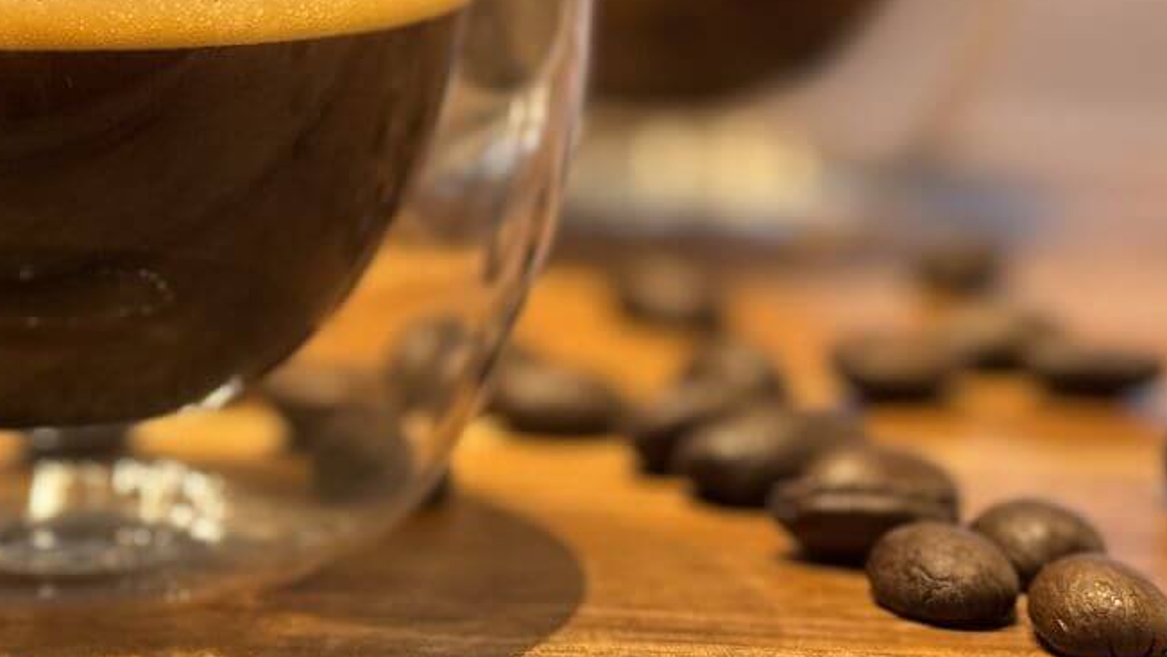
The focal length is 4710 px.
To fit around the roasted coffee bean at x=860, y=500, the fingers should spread 0.7cm.
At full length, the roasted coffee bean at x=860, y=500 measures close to 1.2cm.
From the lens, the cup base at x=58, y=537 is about 30.2cm away.
